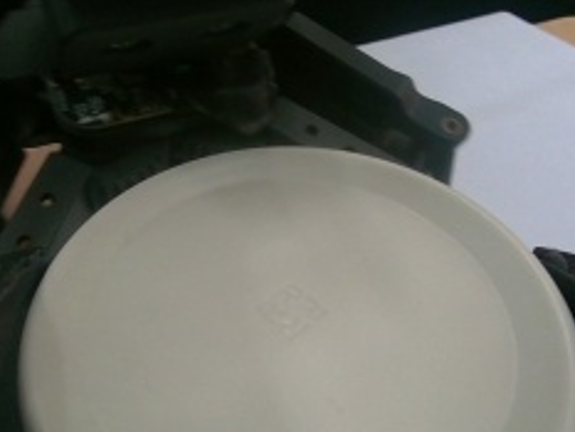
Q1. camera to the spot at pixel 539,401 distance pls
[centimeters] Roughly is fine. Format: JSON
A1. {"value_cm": 7}

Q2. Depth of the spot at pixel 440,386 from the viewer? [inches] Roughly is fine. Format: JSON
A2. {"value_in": 3}

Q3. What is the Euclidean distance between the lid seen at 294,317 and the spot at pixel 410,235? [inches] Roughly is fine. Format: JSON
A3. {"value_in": 1}

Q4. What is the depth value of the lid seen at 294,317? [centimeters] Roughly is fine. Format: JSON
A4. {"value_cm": 7}

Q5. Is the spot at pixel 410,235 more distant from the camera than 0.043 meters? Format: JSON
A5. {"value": true}

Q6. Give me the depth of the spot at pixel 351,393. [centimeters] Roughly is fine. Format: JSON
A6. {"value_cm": 7}

